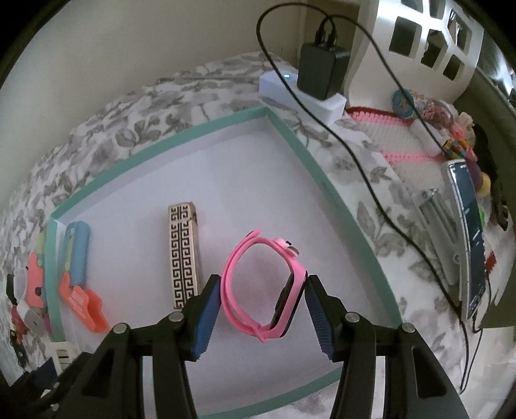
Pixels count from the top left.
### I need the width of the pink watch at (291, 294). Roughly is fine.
5cm

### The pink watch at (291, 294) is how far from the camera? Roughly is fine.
11cm

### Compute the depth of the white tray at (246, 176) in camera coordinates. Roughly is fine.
17cm

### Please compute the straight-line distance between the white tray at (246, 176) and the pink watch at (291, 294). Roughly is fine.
11cm

